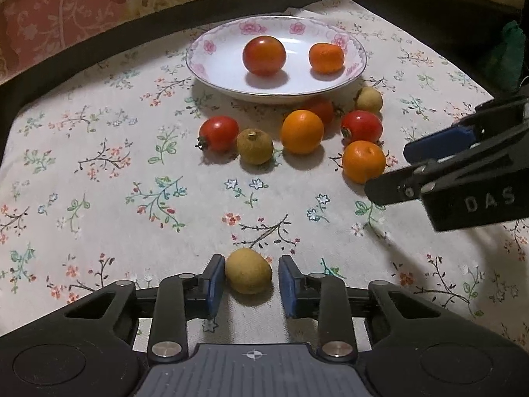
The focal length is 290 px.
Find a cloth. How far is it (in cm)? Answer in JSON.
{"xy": [104, 190], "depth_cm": 20.6}
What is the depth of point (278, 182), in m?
0.204
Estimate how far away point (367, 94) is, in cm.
22.7
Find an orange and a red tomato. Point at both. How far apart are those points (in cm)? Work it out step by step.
Orange: at (303, 127), depth: about 20.1 cm
Red tomato: at (359, 125), depth: about 20.5 cm
Difference across the image: about 4.4 cm
Depth difference = 20.5 - 20.1 = 0.4 cm
Straight-line distance = sqrt(difference across the image^2 + depth difference^2) = sqrt(4.4^2 + 0.4^2) = 4.4 cm
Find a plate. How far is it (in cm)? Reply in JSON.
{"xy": [214, 57], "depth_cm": 28.8}
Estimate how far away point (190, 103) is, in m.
0.263
